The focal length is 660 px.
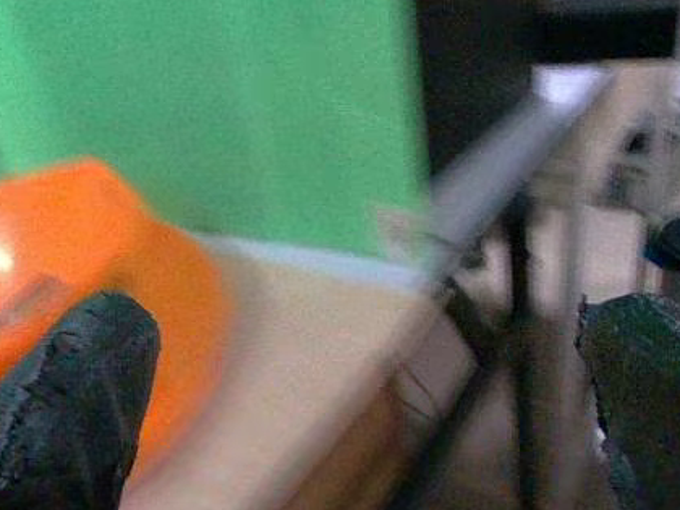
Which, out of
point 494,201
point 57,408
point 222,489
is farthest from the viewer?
point 494,201

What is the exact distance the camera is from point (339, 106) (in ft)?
0.928

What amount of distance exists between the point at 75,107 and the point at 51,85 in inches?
0.85

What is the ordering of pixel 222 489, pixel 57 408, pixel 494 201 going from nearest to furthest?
pixel 57 408, pixel 222 489, pixel 494 201

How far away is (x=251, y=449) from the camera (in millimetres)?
217

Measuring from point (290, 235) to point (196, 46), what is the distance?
0.332 feet

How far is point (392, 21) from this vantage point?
25.2cm

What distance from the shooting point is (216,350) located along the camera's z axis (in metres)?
0.271

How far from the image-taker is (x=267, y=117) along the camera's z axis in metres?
0.306

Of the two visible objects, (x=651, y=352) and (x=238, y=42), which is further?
(x=238, y=42)

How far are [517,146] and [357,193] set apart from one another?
7.67 inches

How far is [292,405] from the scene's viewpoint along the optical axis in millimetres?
234

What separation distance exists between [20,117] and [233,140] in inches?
7.24

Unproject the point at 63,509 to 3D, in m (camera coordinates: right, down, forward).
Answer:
(-0.029, 0.026, 0.066)

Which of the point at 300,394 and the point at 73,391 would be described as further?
the point at 300,394

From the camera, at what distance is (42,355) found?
0.074 m

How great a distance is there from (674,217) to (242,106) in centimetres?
82.8

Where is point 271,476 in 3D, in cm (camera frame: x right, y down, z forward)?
(-2.2, 7.1, 20.8)

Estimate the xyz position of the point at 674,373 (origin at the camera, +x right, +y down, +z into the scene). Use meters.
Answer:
(0.039, 0.014, 0.076)

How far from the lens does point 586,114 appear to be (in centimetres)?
53.4

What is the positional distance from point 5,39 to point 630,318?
41.0 cm

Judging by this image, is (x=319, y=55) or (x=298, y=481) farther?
(x=319, y=55)

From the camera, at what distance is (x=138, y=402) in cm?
8.8
